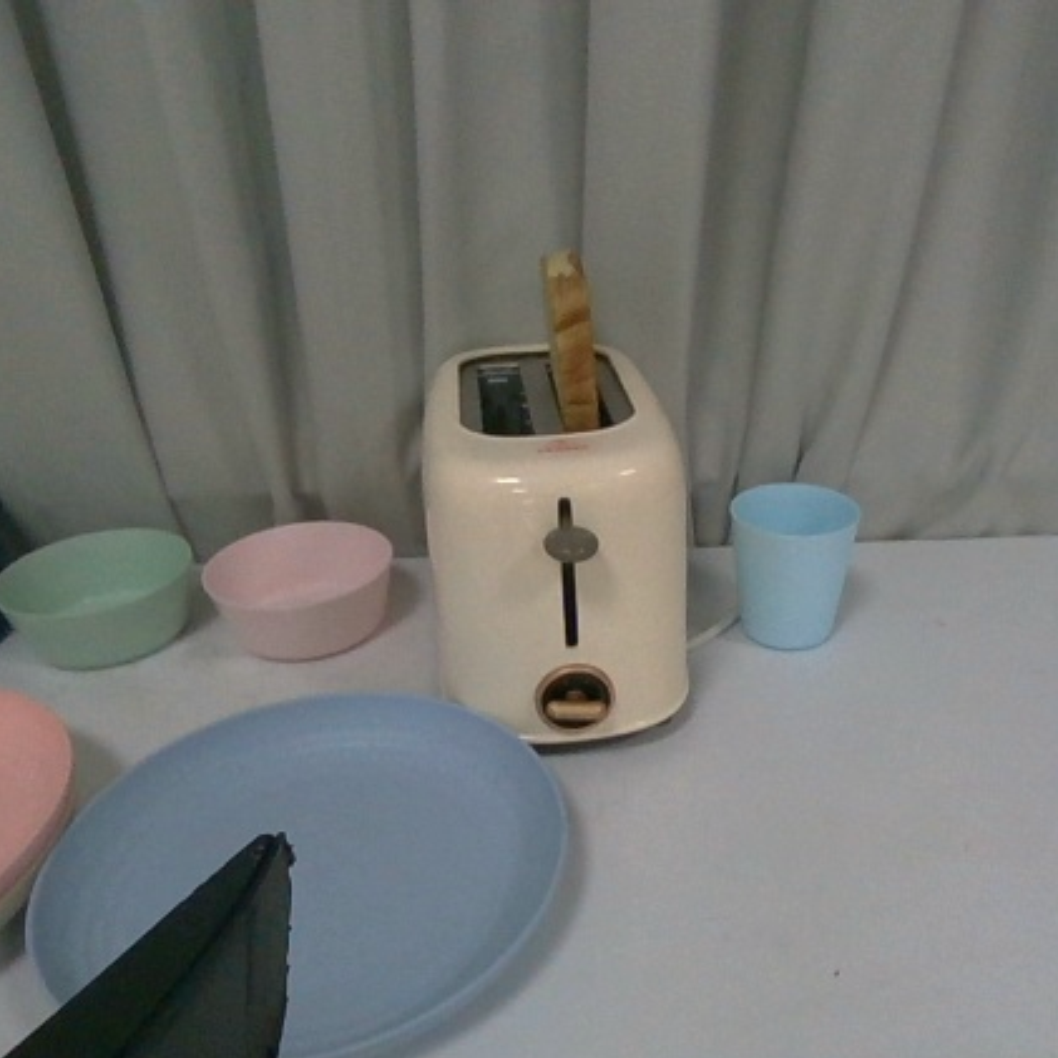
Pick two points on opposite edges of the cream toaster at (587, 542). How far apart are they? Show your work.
True span ≈ 12.6 cm
Endpoints: (432, 550), (688, 537)
Span in pixels = sqrt((688 - 432)^2 + (550 - 537)^2) = 256 px
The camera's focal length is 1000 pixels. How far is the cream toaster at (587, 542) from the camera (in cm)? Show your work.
Distance from the camera = focal length * true span / span in pixels = 1000 * 12.6 / 256 = 49.2 cm
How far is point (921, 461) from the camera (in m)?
0.693
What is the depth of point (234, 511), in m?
0.708
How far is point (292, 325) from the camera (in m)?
0.635
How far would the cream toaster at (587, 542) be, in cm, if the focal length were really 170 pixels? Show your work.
Distance from the camera = focal length * true span / span in pixels = 170 * 12.6 / 256 = 8.4 cm
